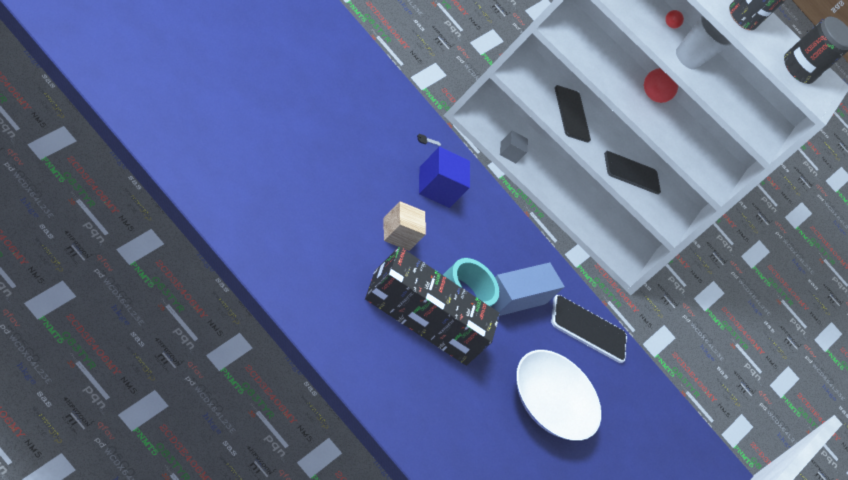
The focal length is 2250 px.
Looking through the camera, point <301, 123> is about 375 cm away.
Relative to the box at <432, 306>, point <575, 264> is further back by 142 cm.
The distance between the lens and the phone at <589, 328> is 386 cm.
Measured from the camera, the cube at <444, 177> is 379 cm away.
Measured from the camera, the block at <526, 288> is 375 cm away.
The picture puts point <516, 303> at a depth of 375 cm.
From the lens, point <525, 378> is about 369 cm away.
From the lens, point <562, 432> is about 367 cm away.
